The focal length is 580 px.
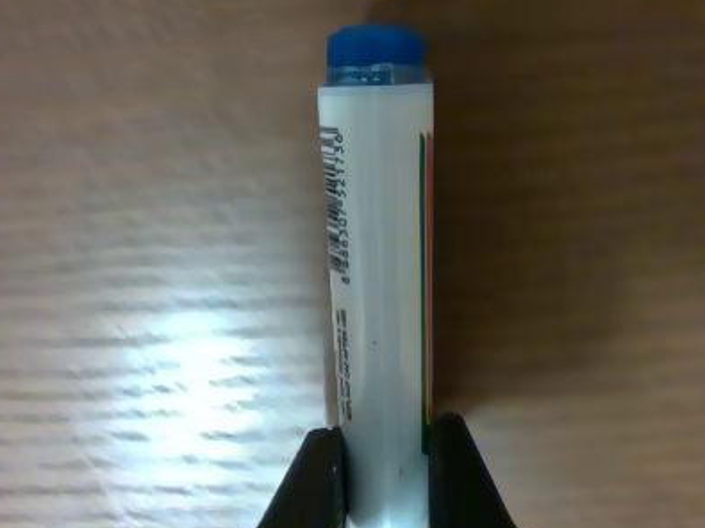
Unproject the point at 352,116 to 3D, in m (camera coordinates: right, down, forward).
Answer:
(0.000, -0.018, 0.072)

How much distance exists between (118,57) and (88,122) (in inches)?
0.47

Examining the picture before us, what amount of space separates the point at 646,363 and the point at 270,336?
0.066 m

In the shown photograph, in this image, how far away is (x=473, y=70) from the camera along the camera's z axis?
88 millimetres

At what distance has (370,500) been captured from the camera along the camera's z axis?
0.281 feet

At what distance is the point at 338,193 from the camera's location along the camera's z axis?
7.6 cm

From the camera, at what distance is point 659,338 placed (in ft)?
0.318

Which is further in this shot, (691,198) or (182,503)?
(182,503)

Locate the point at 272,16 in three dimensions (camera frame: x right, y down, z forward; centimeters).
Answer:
(-1.2, -3.8, 8.9)

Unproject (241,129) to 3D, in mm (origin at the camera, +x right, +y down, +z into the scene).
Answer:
(-18, -22, 94)

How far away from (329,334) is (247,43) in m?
0.050

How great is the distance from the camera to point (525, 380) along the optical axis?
3.99 inches

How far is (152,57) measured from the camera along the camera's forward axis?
0.093 metres

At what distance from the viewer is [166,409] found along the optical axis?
110mm

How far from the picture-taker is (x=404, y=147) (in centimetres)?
7.4

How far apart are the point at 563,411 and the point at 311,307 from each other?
49mm

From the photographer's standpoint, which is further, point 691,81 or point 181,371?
point 181,371

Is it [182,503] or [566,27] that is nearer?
[566,27]

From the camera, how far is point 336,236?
78 mm

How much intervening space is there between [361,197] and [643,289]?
5.3 cm
